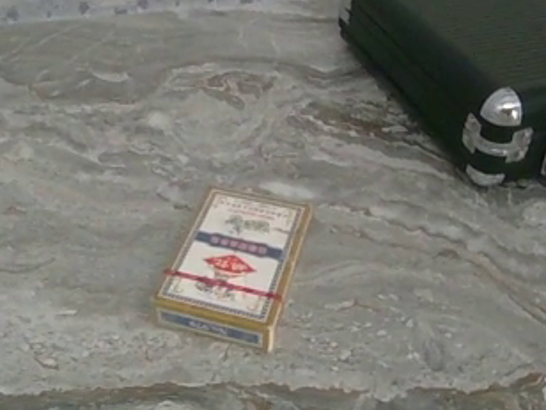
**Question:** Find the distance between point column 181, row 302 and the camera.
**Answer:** Around 32.8 cm.

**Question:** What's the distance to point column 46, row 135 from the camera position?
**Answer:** The camera is 45.2 cm from point column 46, row 135.

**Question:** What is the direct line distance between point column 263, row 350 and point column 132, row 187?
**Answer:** Straight line: 14.0 cm.

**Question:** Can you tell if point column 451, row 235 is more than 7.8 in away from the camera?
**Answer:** Yes

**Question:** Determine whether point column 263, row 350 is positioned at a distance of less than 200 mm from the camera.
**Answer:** No

